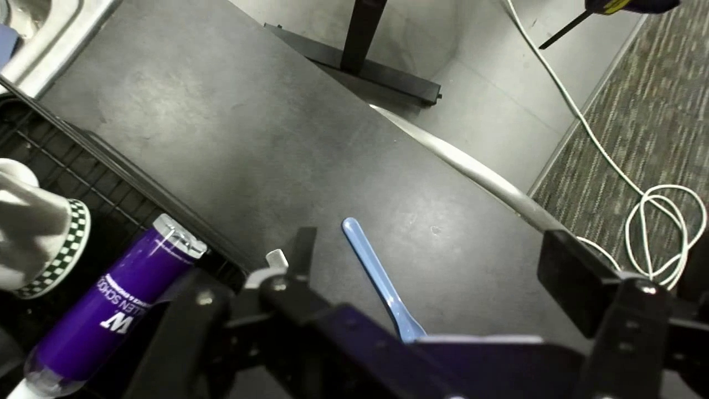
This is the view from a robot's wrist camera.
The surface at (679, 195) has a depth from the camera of 1.473 metres.
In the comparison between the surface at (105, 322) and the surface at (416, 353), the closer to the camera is the surface at (416, 353).
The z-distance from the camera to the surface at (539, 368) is 0.086 metres.
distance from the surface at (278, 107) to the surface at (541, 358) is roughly 0.391 metres
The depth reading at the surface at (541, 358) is 0.089 metres.
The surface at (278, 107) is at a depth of 0.435 metres.
